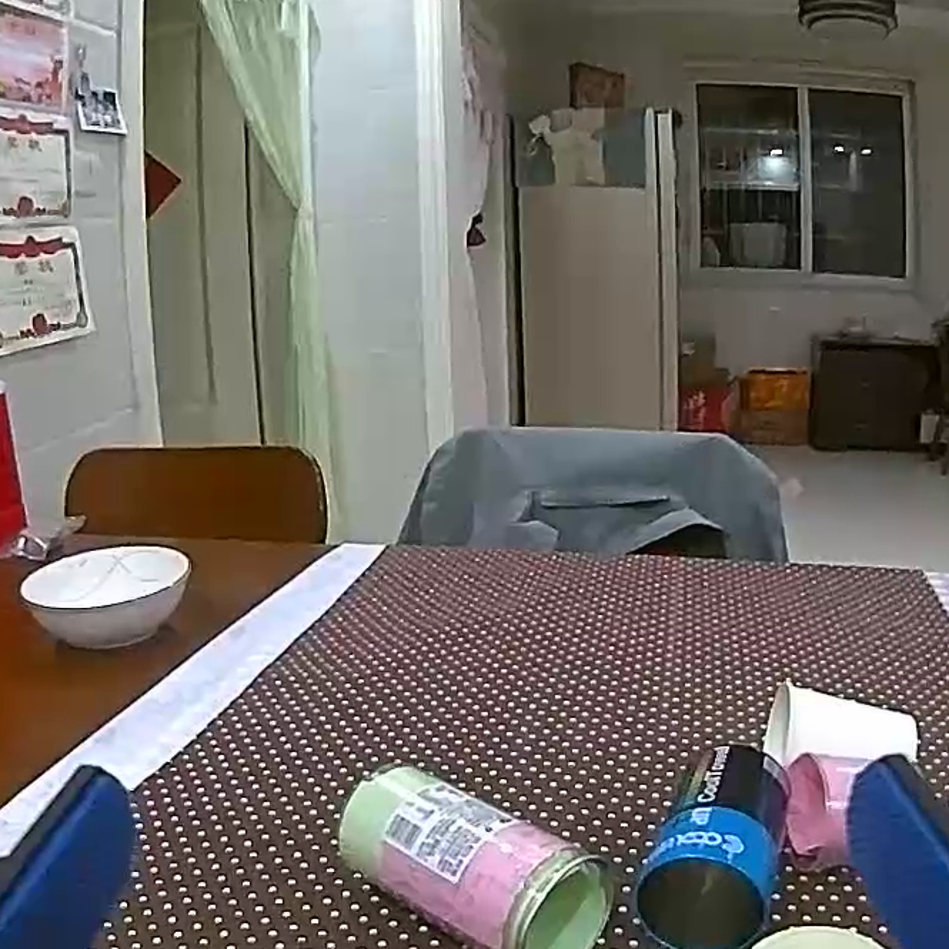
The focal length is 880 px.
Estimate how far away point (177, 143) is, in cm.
229.4
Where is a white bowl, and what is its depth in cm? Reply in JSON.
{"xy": [124, 607], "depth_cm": 72.3}
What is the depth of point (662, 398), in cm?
395.4
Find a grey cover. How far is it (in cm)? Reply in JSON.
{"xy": [552, 491], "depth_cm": 118.8}
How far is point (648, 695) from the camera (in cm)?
64.3
